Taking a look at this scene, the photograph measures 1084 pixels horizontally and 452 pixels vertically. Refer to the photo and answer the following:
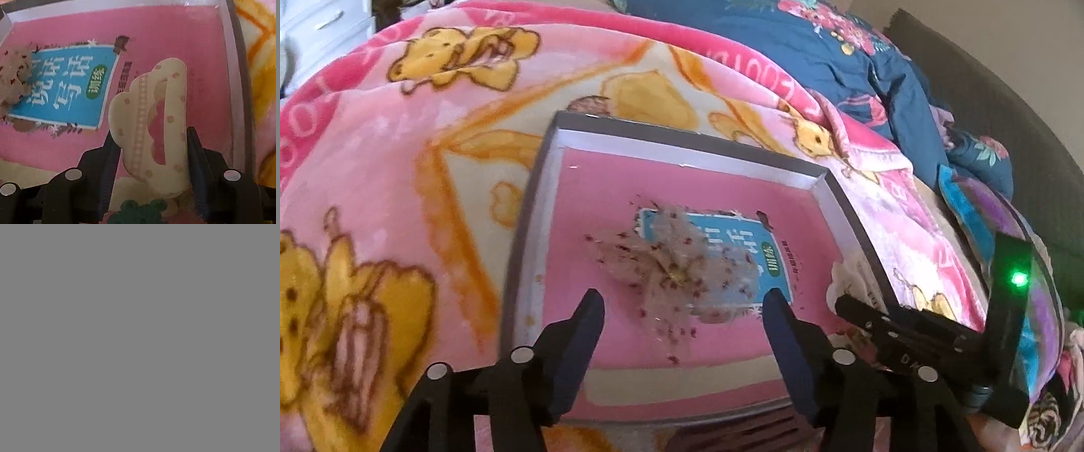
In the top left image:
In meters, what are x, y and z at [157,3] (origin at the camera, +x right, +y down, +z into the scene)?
(0.021, -0.116, 0.217)

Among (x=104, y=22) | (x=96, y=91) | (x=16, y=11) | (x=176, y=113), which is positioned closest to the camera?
(x=176, y=113)

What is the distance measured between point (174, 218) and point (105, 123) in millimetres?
83

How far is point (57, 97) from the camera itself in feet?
0.61

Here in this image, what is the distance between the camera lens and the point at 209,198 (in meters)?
0.07

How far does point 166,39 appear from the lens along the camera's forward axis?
194 mm

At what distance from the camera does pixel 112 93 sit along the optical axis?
6.87 inches

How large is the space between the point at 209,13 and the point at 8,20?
0.28 m

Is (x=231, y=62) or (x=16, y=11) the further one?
(x=16, y=11)

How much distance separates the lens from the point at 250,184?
0.239 ft

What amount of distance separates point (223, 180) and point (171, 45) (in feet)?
0.46

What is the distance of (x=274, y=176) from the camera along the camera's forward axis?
12.0cm

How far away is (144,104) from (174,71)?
0.03m

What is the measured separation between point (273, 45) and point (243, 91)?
8.0 cm

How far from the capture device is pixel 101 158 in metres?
0.10

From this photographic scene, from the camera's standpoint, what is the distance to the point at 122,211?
0.433ft

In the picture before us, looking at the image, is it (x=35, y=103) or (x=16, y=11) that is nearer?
(x=35, y=103)

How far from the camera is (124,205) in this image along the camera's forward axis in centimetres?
13.4

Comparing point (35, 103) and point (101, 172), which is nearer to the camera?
point (101, 172)

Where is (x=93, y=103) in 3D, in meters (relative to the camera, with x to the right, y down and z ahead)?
(-0.035, -0.007, 0.175)

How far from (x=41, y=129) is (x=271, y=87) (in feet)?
0.61

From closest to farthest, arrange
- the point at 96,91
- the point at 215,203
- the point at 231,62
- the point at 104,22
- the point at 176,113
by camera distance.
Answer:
the point at 215,203
the point at 176,113
the point at 231,62
the point at 96,91
the point at 104,22

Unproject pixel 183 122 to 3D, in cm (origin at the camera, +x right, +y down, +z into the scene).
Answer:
(2.4, 0.6, 11.6)
